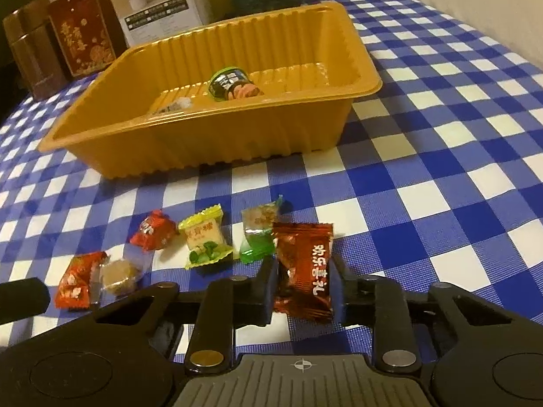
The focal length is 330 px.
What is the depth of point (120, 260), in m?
0.184
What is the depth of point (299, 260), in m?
0.147
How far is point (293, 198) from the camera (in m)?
0.217
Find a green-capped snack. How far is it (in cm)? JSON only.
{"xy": [228, 84], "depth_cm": 31.4}
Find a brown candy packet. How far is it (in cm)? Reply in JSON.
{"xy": [304, 246], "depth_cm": 15.2}
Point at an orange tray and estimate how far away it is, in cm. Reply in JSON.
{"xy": [309, 62], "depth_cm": 35.6}
